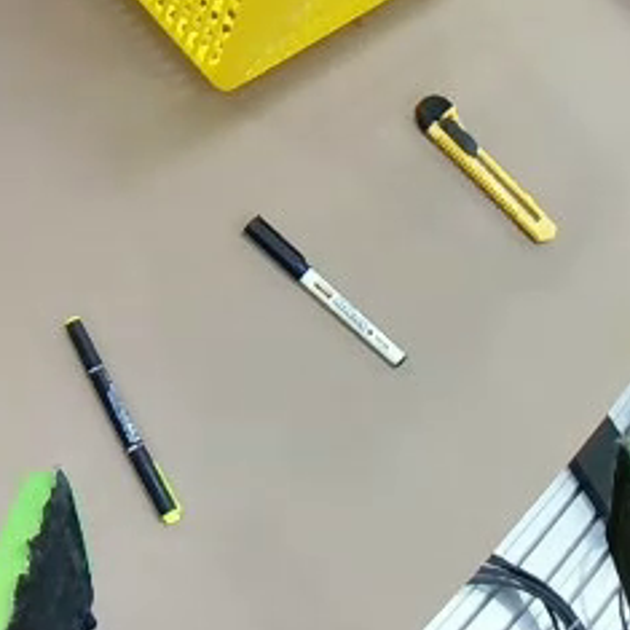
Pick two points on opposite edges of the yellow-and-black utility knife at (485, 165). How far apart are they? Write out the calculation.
Actual span ≈ 14.6 cm
Opposite edges: (421, 101), (554, 233)
Span in pixels = √((554 - 421)² + (233 - 101)²) = 187 px
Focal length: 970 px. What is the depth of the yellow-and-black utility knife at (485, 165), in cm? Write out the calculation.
Distance = focal length × actual span / span in pixels = 970 × 14.6 / 187 = 75.7 cm
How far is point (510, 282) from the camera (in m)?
0.708
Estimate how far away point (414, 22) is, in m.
0.791
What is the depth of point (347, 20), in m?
0.731
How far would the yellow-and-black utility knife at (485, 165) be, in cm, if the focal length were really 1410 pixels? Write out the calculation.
Distance = focal length × actual span / span in pixels = 1410 × 14.6 / 187 = 110.1 cm
